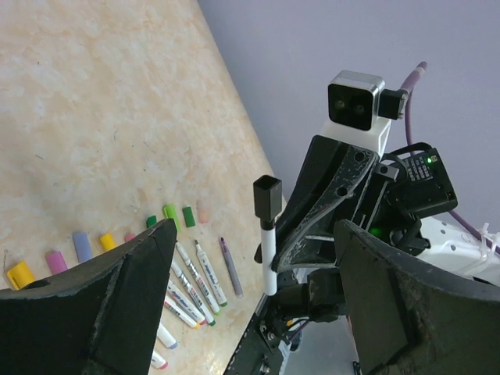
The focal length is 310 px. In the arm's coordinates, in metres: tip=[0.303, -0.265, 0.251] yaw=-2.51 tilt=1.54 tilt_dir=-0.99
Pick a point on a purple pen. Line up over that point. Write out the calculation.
Purple pen: pixel (226, 253)
Going straight down, the gripper lands at: (35, 305)
Gap right in the picture ~ 0.252 m
Gap up in the picture ~ 0.144 m
Picture right, in the arm's axes = (cos(yaw), sin(yaw)) = (cos(-2.51), sin(-2.51)) = (-0.807, -0.590)
Picture up, in the arm's axes = (-sin(yaw), cos(yaw)) = (0.590, -0.807)
Move = gap right * picture right + gap up * picture up = 0.252 * (-0.807, -0.590) + 0.144 * (0.590, -0.807) = (-0.118, -0.265) m
New position = tip + move = (0.303, -0.265) + (-0.118, -0.265) = (0.185, -0.530) m
Distance to move = sqrt((-0.118)**2 + (-0.265)**2) = 0.290 m
Lined up before moving (within 0.02 m)? 0.290 >= 0.02, so no
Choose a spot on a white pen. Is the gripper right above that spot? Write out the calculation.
White pen: pixel (207, 267)
Going straight down, the gripper lands at: (35, 305)
Gap right in the picture ~ 0.206 m
Gap up in the picture ~ 0.103 m
Picture right, in the arm's axes = (cos(yaw), sin(yaw)) = (cos(-2.51), sin(-2.51)) = (-0.807, -0.590)
Picture up, in the arm's axes = (-sin(yaw), cos(yaw)) = (0.590, -0.807)
Move = gap right * picture right + gap up * picture up = 0.206 * (-0.807, -0.590) + 0.103 * (0.590, -0.807) = (-0.105, -0.205) m
New position = tip + move = (0.303, -0.265) + (-0.105, -0.205) = (0.198, -0.470) m
Distance to move = sqrt((-0.105)**2 + (-0.205)**2) = 0.230 m
Lined up (within 0.02 m)? 0.230 >= 0.02, so no
